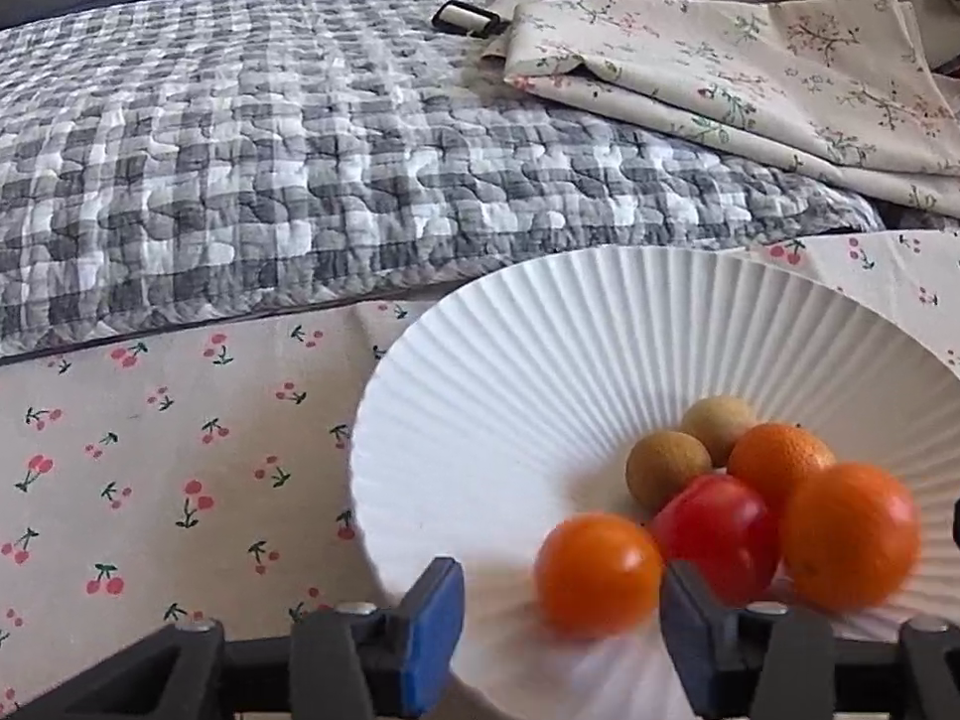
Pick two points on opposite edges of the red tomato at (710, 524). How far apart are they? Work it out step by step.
Physical span ≈ 3.6 cm
Edges: (674, 498), (775, 573)
Span in pixels = √((775 − 674)² + (573 − 498)²) = 126 px
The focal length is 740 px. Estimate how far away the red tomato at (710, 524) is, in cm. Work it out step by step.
Depth = focal length × physical span ÷ span in pixels = 740 × 3.6 ÷ 126 = 21.1 cm
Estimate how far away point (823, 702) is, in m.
0.07
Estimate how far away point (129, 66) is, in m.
0.42
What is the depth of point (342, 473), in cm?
24.6
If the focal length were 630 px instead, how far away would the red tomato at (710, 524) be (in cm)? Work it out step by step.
Depth = focal length × physical span ÷ span in pixels = 630 × 3.6 ÷ 126 = 18.0 cm
